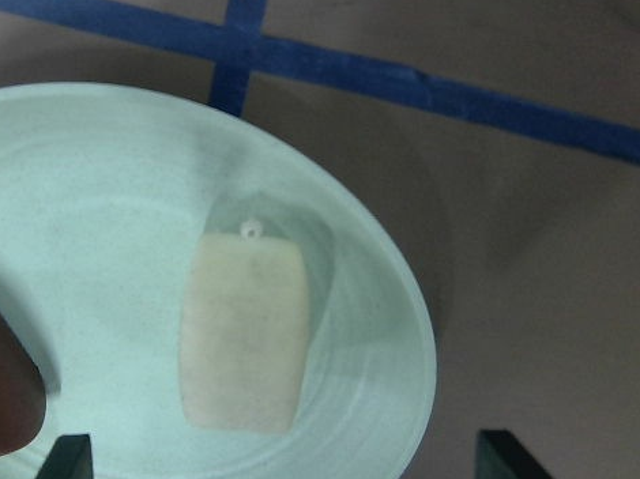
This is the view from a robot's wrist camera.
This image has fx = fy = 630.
(1) How far should the end effector advance along its axis to be level with the cream bun at <247, 329>?
Solution: Around 0.014 m forward.
(2) Alignment to the cream bun at <247, 329>, two components please: lateral and vertical.
Solution: I'd say 0.008 m left and 0.027 m up.
